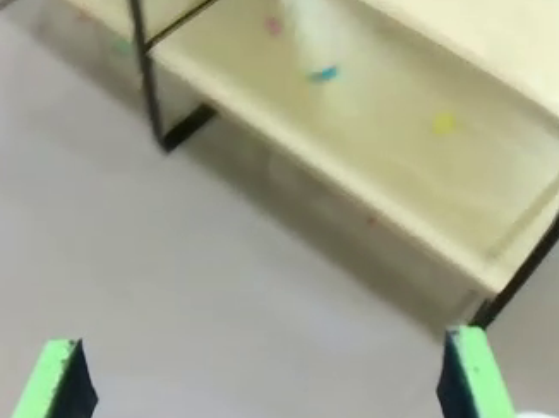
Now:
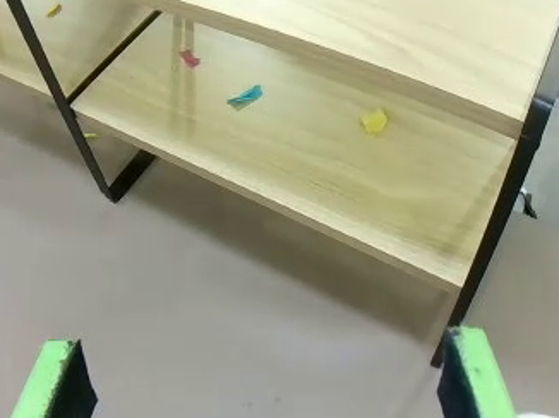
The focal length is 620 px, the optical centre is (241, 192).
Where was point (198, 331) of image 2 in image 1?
[228, 291]
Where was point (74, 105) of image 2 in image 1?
[151, 50]
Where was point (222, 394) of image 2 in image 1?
[242, 356]
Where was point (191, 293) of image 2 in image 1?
[227, 254]
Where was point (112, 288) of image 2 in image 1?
[150, 235]
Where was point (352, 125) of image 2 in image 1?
[419, 122]
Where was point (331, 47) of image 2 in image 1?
[441, 42]
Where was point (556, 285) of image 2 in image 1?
out of view
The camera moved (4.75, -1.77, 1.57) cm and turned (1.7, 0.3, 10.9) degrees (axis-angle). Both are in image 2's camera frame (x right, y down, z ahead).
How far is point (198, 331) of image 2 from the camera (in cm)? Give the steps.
Same point in image 1: (228, 291)
Lens distortion: small
Corrected for the turn = (228, 291) rotated by (-1.7, -0.3, -10.9) degrees = (246, 311)
Shift in x = 246 - 198 = 48 px
Pixels from centre = 246 - 241 = 5 px
Depth = (focal length * move right - pixels from centre * move ahead) / shift = (620 * 4.75 - 5 * 1.57) / 48 = (2945 - 7.85) / 48 = 2937.15 / 48 = 61.2 cm
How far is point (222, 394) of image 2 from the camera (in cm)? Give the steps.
Same point in image 1: (242, 356)
Lens distortion: too large to triangulate
Estimated depth ≈ 56.7 cm
